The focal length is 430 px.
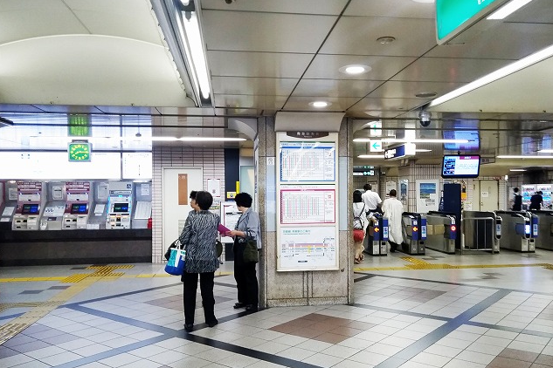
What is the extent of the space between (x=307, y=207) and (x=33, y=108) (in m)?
4.18

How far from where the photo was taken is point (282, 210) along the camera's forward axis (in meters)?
6.23

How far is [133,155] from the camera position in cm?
1196

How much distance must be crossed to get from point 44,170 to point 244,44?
410 inches

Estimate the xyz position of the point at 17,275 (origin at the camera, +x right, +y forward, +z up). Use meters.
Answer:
(-5.41, 9.09, -1.91)

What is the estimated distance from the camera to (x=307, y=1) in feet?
9.06

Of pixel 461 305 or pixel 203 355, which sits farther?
pixel 461 305

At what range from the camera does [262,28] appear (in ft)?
10.6

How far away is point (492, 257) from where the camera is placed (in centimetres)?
1118

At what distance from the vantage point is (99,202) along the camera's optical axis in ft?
35.9

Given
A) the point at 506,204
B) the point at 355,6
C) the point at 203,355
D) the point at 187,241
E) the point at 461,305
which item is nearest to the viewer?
the point at 355,6

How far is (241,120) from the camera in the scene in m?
6.53

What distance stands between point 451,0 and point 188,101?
4.60 meters

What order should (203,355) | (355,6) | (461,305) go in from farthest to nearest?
1. (461,305)
2. (203,355)
3. (355,6)

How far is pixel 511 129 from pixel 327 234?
5029 mm

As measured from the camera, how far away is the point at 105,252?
34.3 ft

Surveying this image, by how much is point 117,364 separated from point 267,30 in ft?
10.9

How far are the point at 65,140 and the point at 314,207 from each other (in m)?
6.74

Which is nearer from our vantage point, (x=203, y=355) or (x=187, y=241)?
(x=203, y=355)

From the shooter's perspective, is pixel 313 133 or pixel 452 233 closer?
pixel 313 133

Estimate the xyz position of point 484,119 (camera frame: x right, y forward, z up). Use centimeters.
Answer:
(361, 756, 112)

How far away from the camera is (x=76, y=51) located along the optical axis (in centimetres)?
635

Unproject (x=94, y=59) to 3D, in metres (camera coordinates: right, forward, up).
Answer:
(-2.69, 6.43, 1.84)
